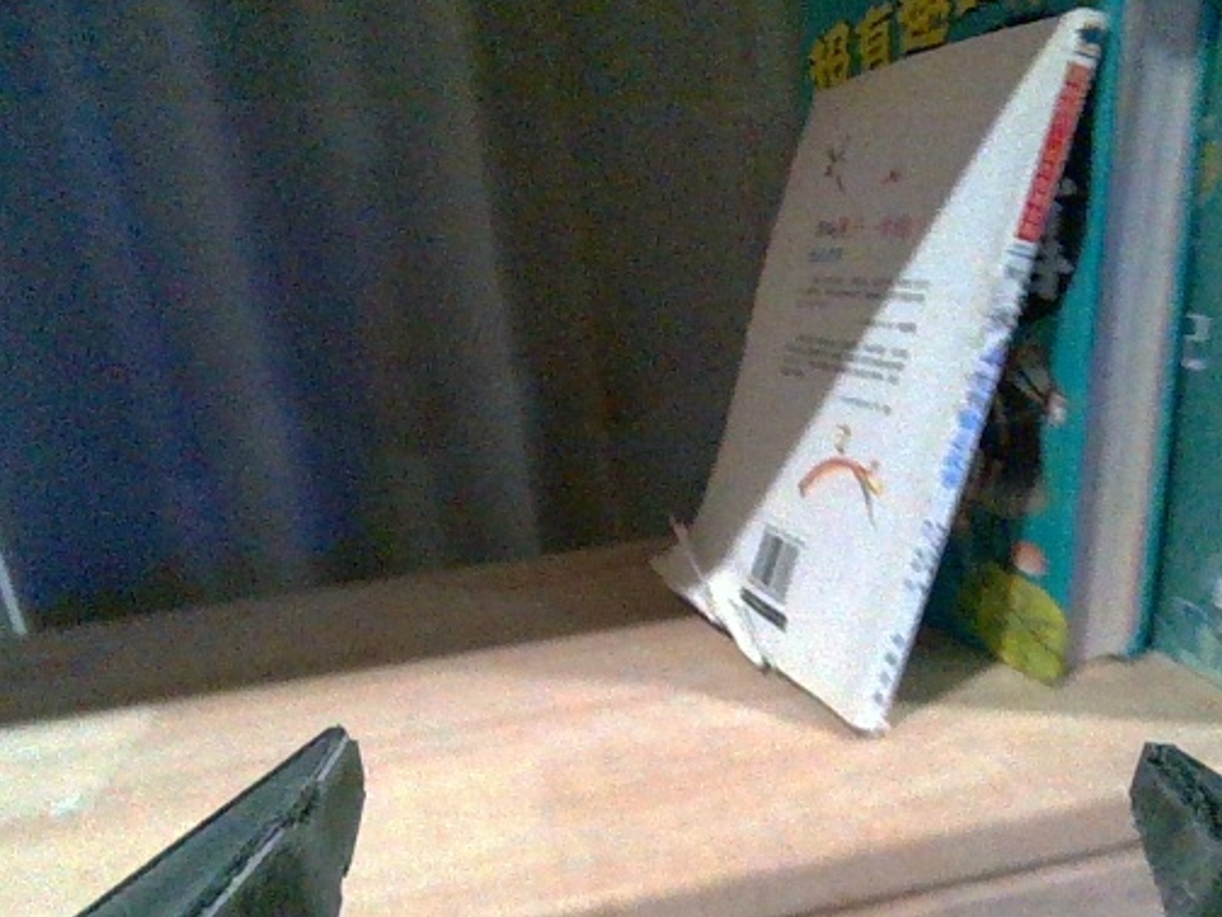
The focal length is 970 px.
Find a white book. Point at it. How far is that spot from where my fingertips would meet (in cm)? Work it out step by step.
Where the fingertips would meet: at (743, 773), depth ≈ 10.2 cm
White book: at (891, 386), depth ≈ 29.7 cm
Ahead = object depth - fingertip depth = 29.7 - 10.2 = 19.5 cm
Right of the fingertips ≈ 6.2 cm
Down from the fingertips ≈ -7.7 cm
Straight-line distance = sqrt(ahead^2 + right^2 + down^2) = sqrt(19.5^2 + 6.2^2 + (-7.7)^2) = 21.9 cm
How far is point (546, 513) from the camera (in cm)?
61.8
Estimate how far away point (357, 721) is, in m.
0.35
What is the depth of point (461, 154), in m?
0.54
